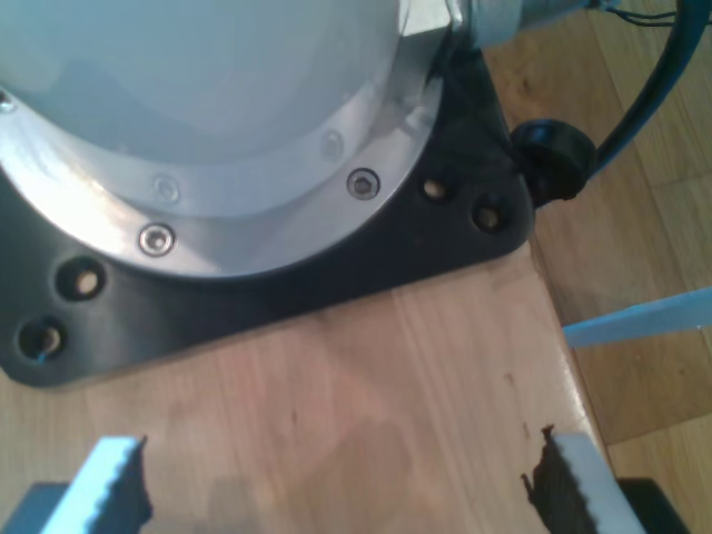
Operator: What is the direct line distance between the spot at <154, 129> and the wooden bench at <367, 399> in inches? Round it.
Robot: roughly 4 in
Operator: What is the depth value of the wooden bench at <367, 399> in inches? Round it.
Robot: roughly 7 in
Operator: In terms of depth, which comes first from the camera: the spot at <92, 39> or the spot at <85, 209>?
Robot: the spot at <92, 39>
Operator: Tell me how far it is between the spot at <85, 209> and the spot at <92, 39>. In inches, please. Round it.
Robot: roughly 4 in
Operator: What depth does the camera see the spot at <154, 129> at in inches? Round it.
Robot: roughly 4 in
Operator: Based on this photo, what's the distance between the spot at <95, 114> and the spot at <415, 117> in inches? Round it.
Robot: roughly 4 in
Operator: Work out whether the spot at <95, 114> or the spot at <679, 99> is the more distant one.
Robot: the spot at <679, 99>
